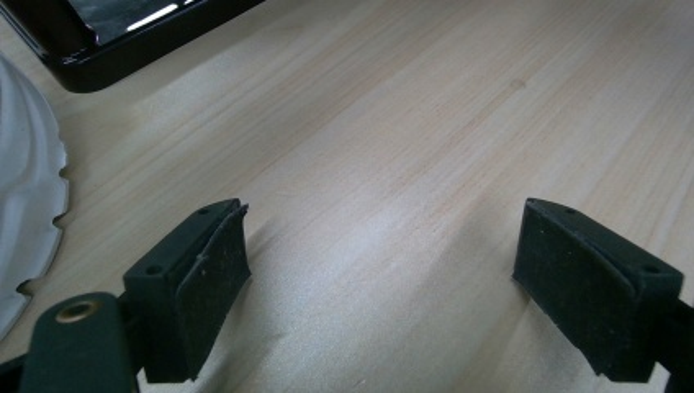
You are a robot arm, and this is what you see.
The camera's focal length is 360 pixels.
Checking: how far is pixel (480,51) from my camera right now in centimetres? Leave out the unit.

14.9

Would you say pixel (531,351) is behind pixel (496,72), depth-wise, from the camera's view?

no

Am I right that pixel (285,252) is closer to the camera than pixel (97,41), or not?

yes

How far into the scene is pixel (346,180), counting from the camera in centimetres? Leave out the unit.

11.8

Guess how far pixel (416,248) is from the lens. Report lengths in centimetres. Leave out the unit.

10.7

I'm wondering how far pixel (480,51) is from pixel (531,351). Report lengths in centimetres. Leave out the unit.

11.6

